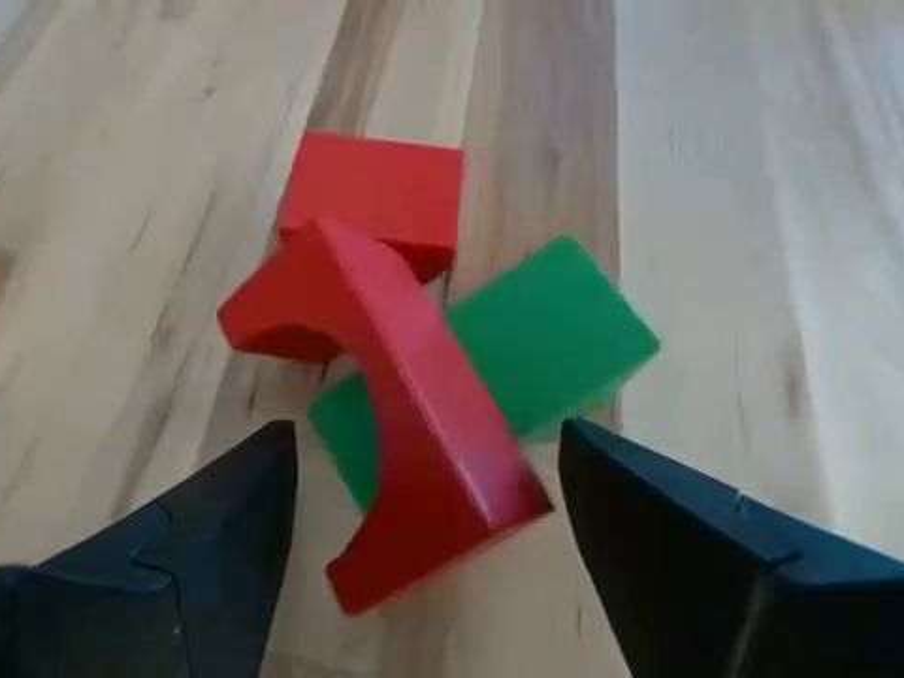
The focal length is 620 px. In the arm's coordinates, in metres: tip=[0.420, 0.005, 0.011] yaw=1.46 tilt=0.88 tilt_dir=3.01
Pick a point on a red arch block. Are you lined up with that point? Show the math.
Red arch block: pixel (396, 424)
Spot straight below the gripper: (439, 444)
Error right in the image: about -0.009 m
Error up in the image: about -0.003 m
Image right, in the arm's axes = (cos(yaw), sin(yaw)) = (cos(1.46), sin(1.46)) = (0.111, 0.994)
Image up, in the arm's axes = (-sin(yaw), cos(yaw)) = (-0.994, 0.111)
Move = error right * image right + error up * image up = -0.009 * (0.111, 0.994) + (-0.003) * (-0.994, 0.111) = (0.002, -0.009) m
Target = tip + move = (0.420, 0.005) + (0.002, -0.009) = (0.422, -0.004) m
Distance to move = sqrt(0.002^2 + (-0.009)^2) = 0.009 m
Lined up (within 0.02 m)? 0.009 < 0.02, so yes
